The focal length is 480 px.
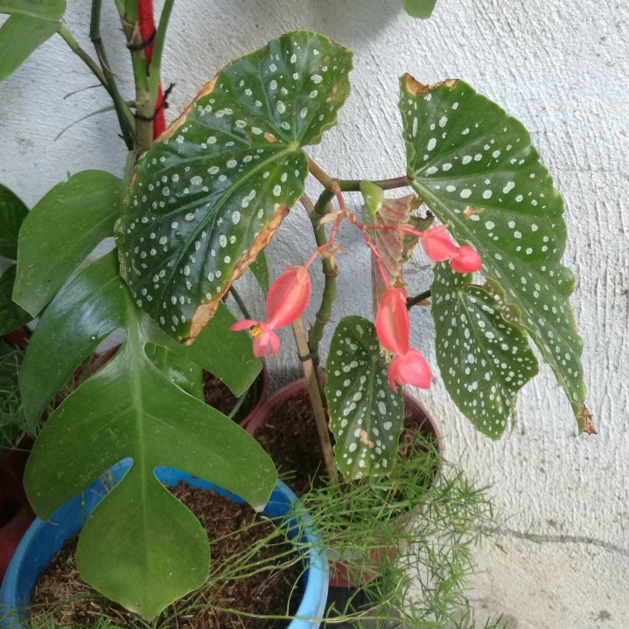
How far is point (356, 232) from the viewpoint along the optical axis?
2.68 ft

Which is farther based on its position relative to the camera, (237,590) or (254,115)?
(237,590)

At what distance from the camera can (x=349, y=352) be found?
65 cm

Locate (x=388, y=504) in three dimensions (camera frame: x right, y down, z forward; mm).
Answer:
(114, 290, 730)

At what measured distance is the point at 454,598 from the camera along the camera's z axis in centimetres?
80

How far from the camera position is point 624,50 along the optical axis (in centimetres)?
57

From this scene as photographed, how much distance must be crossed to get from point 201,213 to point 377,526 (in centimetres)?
52

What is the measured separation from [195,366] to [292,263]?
36cm

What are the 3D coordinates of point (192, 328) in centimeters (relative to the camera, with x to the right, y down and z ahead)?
(-11, 1, 44)

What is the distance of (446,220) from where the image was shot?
0.41 metres

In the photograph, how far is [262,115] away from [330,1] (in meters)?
0.31

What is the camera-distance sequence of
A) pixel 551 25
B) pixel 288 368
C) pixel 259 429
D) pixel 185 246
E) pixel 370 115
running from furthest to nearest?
pixel 288 368, pixel 259 429, pixel 370 115, pixel 551 25, pixel 185 246

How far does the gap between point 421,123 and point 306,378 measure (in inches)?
14.2

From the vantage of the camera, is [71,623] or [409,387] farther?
[409,387]

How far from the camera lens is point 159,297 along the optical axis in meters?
0.45

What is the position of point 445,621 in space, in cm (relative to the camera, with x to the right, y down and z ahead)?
(20, 46, 71)

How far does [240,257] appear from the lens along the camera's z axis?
408 mm

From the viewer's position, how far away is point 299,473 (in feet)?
2.86

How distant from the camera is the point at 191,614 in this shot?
626 millimetres

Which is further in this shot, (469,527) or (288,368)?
(288,368)

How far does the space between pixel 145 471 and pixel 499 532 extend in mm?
765

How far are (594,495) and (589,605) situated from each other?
9.3 inches

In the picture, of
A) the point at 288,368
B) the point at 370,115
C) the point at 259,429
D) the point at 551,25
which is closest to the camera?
the point at 551,25
